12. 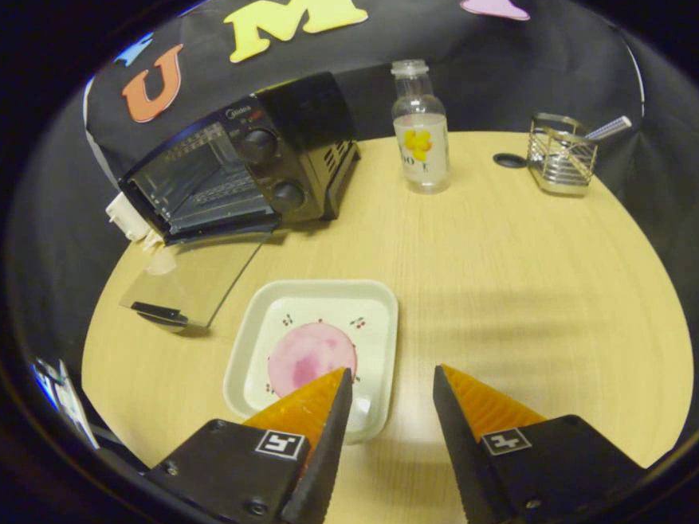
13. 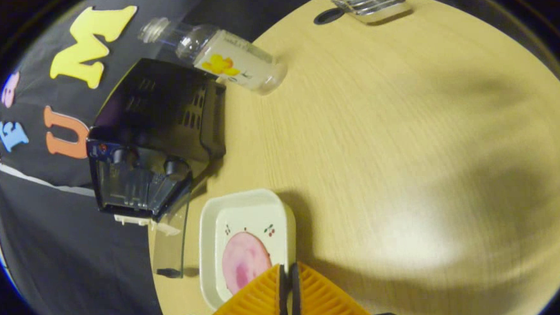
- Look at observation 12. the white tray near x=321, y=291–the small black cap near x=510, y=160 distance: 34 cm
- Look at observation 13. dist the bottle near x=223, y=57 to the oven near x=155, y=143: 14 cm
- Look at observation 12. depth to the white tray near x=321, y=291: 23 cm
